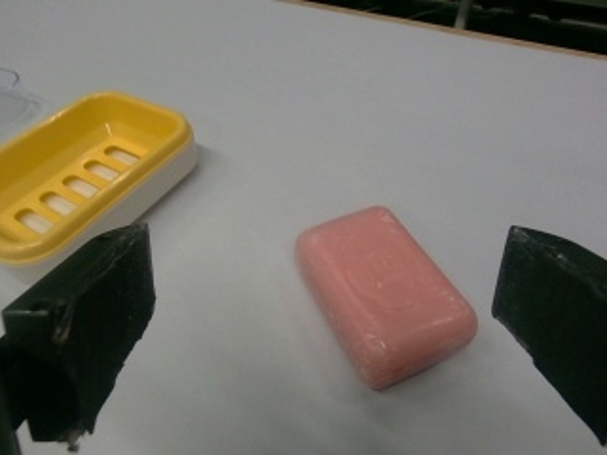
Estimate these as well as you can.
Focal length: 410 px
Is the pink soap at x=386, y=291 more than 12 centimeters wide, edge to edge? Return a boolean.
false
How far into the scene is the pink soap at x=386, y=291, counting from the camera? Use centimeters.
~17.6 centimeters
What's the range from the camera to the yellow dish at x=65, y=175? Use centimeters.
~26.2 centimeters
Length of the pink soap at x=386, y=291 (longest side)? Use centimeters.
~7.8 centimeters
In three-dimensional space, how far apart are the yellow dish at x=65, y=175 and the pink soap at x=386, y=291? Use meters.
~0.211 meters
